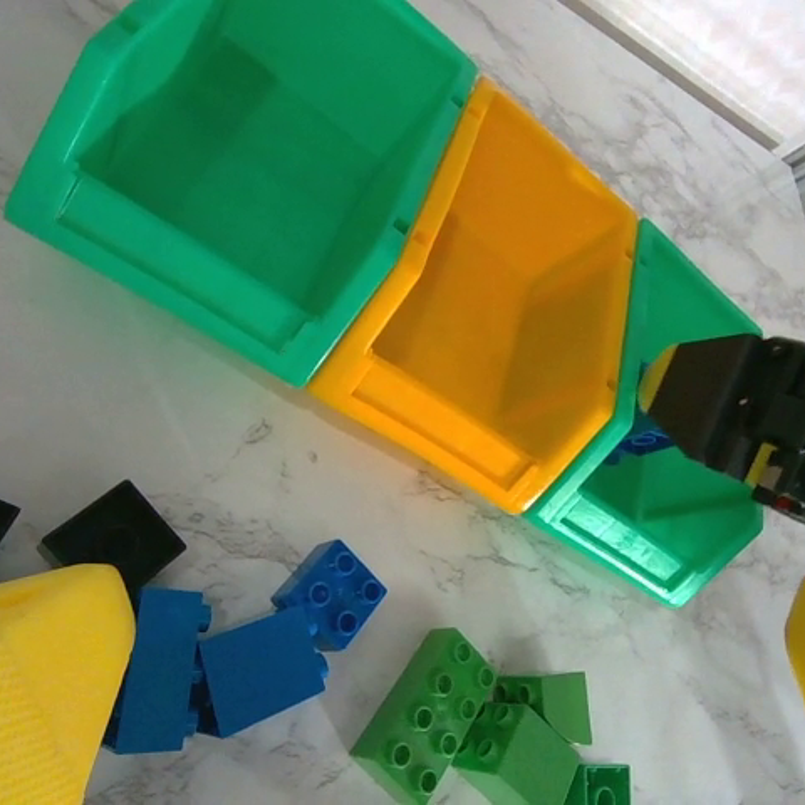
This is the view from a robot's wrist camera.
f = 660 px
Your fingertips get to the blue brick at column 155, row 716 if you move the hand 9.3 cm left, 11.0 cm down and 5.6 cm forward.
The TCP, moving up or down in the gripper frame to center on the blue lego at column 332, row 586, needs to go 11.9 cm down.
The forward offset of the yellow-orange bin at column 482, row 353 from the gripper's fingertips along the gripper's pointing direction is 26.8 cm.
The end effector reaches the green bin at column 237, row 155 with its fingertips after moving 11.0 cm left, 2.0 cm up and 26.3 cm forward.
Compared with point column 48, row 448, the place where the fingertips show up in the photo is lower.
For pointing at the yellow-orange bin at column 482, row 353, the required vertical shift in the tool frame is down.
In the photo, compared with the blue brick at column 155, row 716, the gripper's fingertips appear higher.
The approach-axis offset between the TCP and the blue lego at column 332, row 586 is 12.0 cm.
